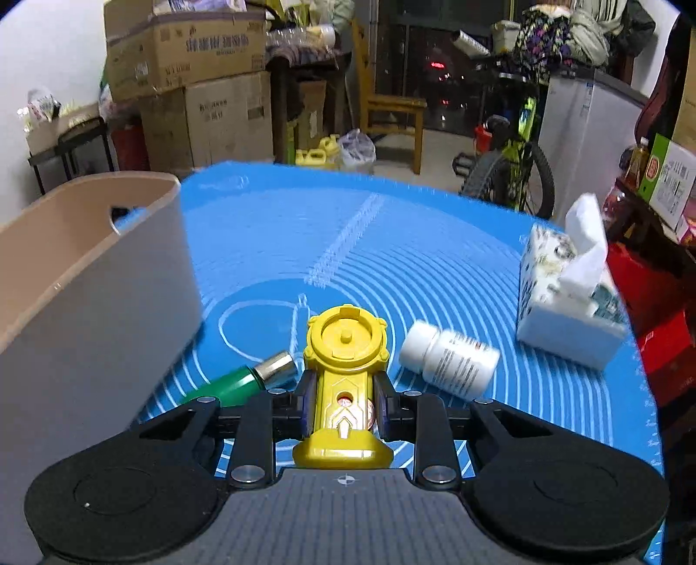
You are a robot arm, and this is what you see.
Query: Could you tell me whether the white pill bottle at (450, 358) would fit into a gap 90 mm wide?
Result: yep
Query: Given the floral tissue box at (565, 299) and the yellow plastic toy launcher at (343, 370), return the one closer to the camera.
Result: yellow plastic toy launcher
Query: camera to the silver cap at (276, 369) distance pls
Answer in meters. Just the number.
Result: 0.203
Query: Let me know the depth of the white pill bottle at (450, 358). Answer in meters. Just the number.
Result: 0.193
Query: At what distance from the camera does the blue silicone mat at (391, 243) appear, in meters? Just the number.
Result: 0.354
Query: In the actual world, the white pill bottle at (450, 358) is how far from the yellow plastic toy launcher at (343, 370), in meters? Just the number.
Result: 0.097
